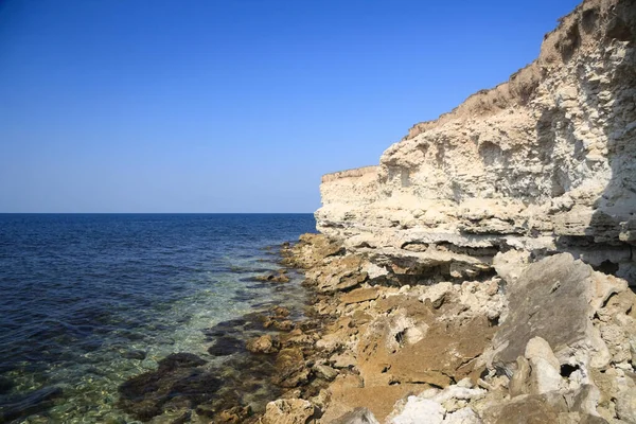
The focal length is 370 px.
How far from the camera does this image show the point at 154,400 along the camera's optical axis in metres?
11.3

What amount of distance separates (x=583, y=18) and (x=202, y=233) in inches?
2856

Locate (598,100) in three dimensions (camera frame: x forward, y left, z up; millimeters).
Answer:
(9492, -7201, 2872)

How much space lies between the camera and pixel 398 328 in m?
12.3

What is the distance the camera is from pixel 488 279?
1443 centimetres

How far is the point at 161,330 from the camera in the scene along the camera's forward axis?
55.9 feet

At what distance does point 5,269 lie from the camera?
100 ft

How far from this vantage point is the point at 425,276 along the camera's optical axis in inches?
695

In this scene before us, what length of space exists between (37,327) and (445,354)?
1778 centimetres

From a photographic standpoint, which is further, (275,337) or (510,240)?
(275,337)

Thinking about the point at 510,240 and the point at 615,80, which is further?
the point at 510,240

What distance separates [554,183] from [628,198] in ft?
13.7

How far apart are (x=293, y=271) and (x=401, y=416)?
25728 mm

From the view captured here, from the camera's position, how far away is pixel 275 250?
47969 mm

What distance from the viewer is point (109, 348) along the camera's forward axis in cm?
1488

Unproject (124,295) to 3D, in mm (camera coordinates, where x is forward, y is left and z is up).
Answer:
(23219, 12153, -5228)

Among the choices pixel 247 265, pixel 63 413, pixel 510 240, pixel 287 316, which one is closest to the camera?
pixel 63 413

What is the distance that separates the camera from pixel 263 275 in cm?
3006

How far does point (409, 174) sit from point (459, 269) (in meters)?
8.36

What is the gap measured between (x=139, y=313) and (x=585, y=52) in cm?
2153

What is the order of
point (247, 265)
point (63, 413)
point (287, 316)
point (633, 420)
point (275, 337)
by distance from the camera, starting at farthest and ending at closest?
point (247, 265), point (287, 316), point (275, 337), point (63, 413), point (633, 420)

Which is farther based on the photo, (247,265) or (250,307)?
(247,265)

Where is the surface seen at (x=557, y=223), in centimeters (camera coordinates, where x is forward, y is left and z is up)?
(929, -601, -28)
